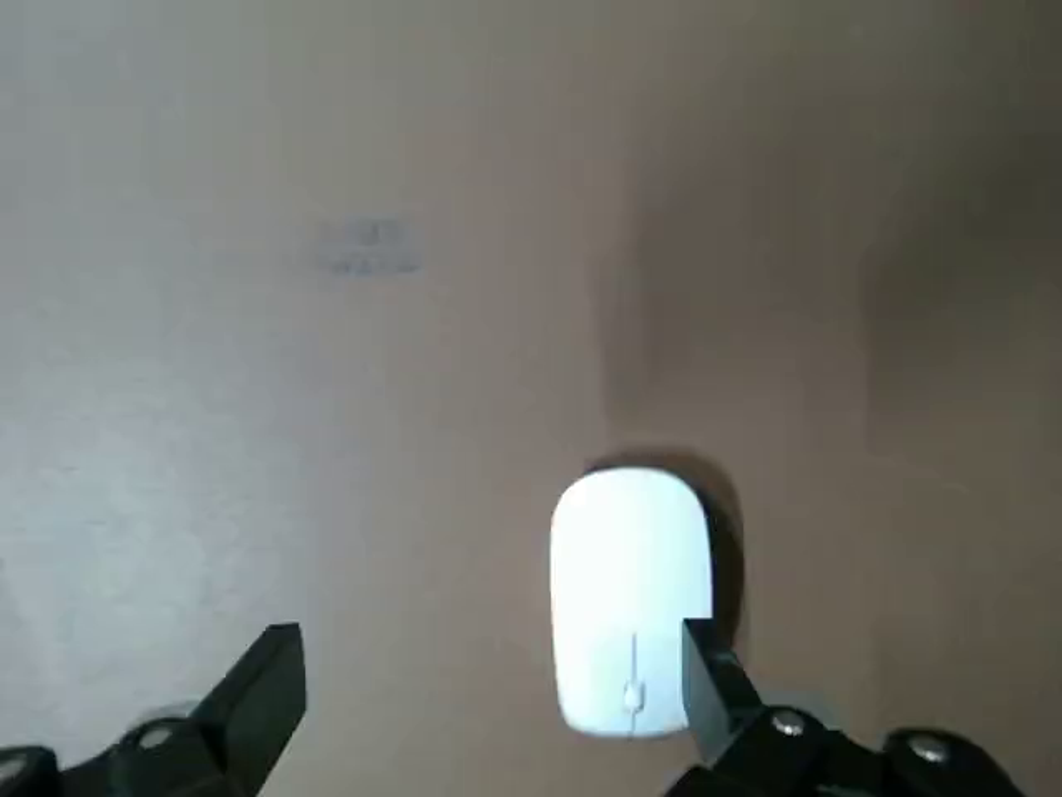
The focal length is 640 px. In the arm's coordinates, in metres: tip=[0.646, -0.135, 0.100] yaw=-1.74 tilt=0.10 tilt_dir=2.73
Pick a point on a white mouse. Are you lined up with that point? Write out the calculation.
White mouse: at (628, 538)
Going straight down, the gripper lands at: (517, 490)
Offset right in the picture: about 0.040 m
Offset up in the picture: about -0.011 m
Picture right, in the arm's axes = (cos(yaw), sin(yaw)) = (cos(-1.74), sin(-1.74)) = (-0.168, -0.986)
Picture up, in the arm's axes = (-sin(yaw), cos(yaw)) = (0.986, -0.168)
Move = offset right * picture right + offset up * picture up = 0.040 * (-0.168, -0.986) + (-0.011) * (0.986, -0.168) = (-0.018, -0.038) m
New position = tip + move = (0.646, -0.135) + (-0.018, -0.038) = (0.628, -0.173) m
Length of the move = sqrt((-0.018)^2 + (-0.038)^2) = 0.042 m
Lined up (within 0.02 m)? 0.042 >= 0.02, so no
